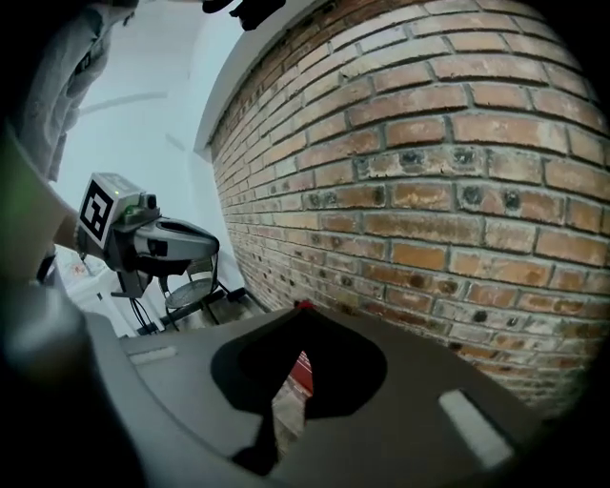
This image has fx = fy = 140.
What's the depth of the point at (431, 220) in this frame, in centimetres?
Roughly 21.4 cm from the viewpoint.
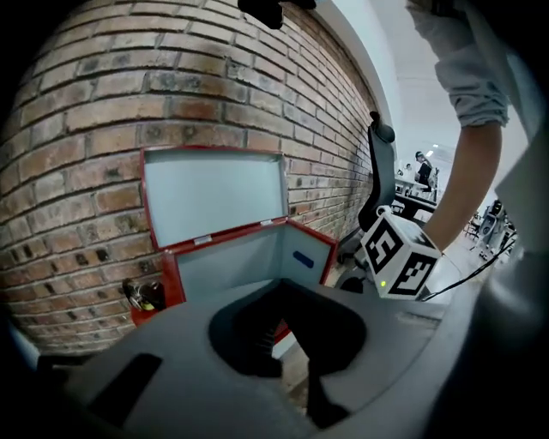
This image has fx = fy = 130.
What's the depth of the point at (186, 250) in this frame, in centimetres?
Roughly 21.6 cm from the viewpoint.
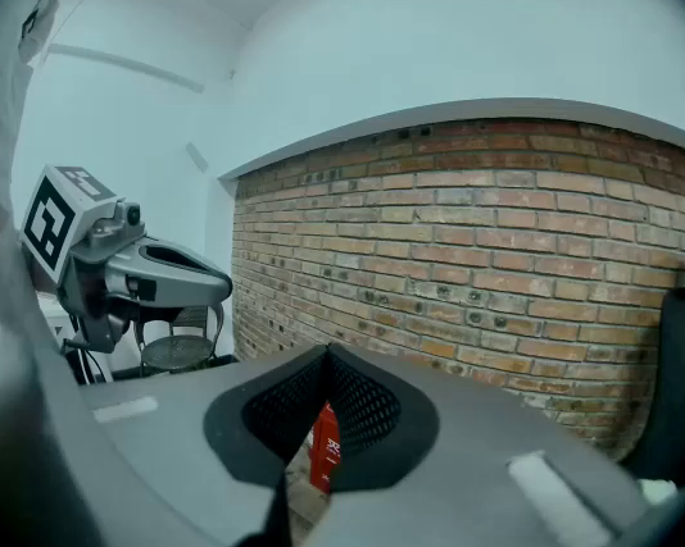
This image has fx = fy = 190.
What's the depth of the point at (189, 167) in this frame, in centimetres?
Roughly 93.1 cm from the viewpoint.
